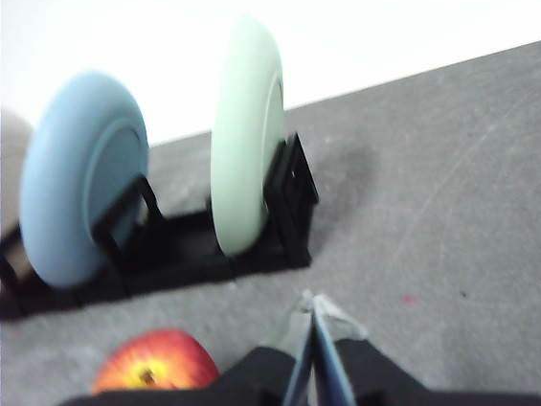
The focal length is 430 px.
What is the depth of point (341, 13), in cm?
68.2
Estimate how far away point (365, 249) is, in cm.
36.9
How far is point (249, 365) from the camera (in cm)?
8.8
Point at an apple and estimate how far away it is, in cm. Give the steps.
Position in the image: (163, 358)
Opposite edges: (106, 362), (210, 356)
Apparent size = sqrt((210 - 106)^2 + (362 - 356)^2) = 104 px
Real size: about 6.0 cm
Distance = focal length * real size / apparent size = 430 * 6.0 / 104 = 24.8 cm
